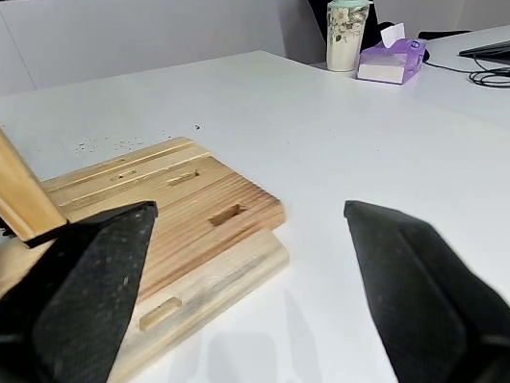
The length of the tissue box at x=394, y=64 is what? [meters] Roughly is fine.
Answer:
0.13 m
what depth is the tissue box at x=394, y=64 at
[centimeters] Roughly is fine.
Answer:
58 cm
